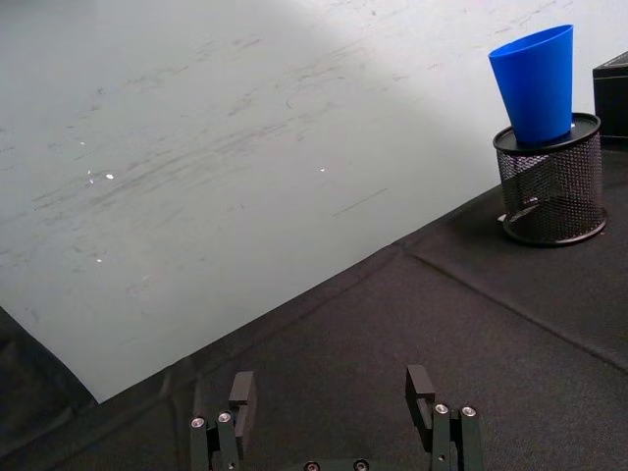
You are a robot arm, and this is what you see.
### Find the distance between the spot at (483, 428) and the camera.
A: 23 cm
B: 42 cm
A

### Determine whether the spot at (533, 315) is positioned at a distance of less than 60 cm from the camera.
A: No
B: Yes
B

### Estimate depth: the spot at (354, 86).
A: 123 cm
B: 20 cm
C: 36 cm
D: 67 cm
D

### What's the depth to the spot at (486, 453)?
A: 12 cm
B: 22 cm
B

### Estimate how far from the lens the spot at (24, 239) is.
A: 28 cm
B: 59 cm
B

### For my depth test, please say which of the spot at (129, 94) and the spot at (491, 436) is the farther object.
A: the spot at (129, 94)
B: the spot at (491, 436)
A

